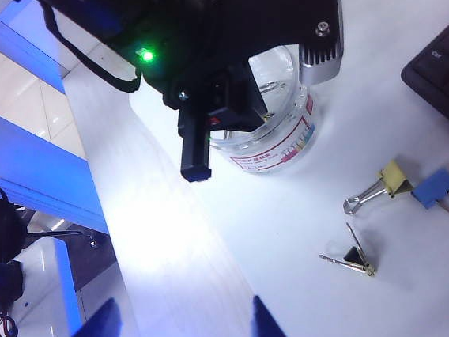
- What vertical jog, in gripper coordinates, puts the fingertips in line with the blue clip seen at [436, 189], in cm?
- 6.0 cm down
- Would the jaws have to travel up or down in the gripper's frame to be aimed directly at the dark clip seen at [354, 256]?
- Down
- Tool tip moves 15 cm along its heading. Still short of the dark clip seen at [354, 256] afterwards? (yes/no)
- No
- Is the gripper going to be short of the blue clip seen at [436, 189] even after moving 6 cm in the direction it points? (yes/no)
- Yes
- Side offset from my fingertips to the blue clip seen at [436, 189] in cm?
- 15.0 cm right
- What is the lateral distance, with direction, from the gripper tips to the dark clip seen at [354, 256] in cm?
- 9.3 cm right
